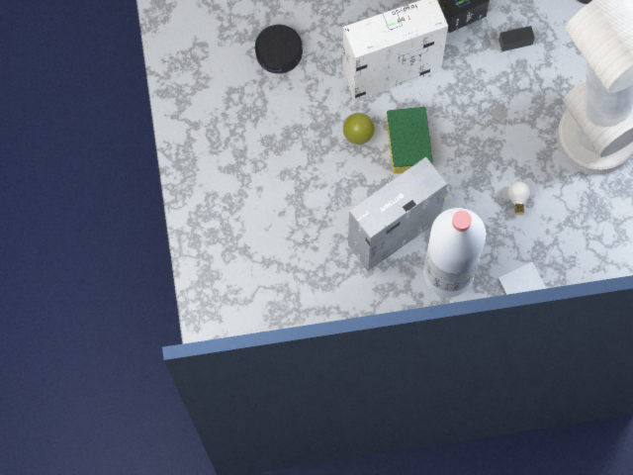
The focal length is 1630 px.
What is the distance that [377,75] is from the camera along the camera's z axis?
112.53 inches

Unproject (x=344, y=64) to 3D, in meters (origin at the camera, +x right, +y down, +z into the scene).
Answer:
(0.050, -0.306, 2.897)

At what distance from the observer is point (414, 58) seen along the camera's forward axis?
9.342 feet

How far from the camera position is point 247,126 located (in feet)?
9.591

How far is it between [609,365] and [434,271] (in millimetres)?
500

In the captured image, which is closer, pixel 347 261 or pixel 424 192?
pixel 424 192

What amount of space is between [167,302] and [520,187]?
113.5 centimetres

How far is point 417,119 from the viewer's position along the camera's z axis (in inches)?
113.42

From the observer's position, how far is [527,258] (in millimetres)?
2847

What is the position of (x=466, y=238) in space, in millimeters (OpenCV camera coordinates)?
(236, 2, 2573)

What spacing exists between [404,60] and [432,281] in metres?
0.388

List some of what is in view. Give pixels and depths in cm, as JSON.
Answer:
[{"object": "can", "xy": [278, 48], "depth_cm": 292.8}, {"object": "bottle", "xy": [454, 251], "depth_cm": 259.3}]

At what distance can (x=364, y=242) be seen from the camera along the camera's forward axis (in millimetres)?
2718

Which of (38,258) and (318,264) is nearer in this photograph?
(318,264)

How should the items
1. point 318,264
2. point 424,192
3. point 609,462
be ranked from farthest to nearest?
point 609,462 → point 318,264 → point 424,192

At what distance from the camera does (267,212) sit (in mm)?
2876

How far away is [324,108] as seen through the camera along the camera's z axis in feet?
9.618

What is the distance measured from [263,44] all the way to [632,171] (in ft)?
2.278
